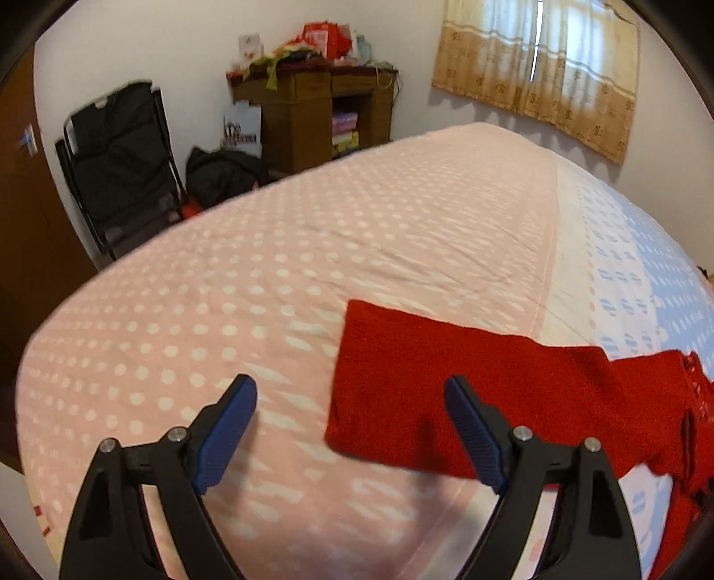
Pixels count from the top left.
Give a pixel on the outstretched sleeve, and its distance along the optical axis in inches. (x=428, y=378), 5 inches
Could you tell me how far apart the point at (x=171, y=327) and the point at (x=472, y=226) really are (inches)? Roughly is fine. 11 inches
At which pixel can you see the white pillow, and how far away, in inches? There isn't a white pillow in this view.
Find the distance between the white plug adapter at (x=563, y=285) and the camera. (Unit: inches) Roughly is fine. There isn't a white plug adapter in this view.
